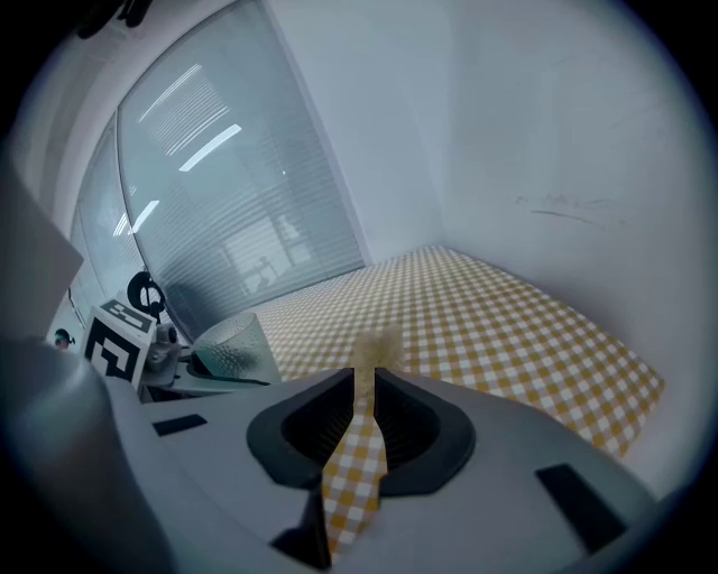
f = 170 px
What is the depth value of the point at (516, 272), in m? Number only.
0.274
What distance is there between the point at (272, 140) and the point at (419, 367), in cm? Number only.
72.0
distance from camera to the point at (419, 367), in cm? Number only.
17.0
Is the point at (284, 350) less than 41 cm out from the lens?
yes
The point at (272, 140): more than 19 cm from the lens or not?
yes
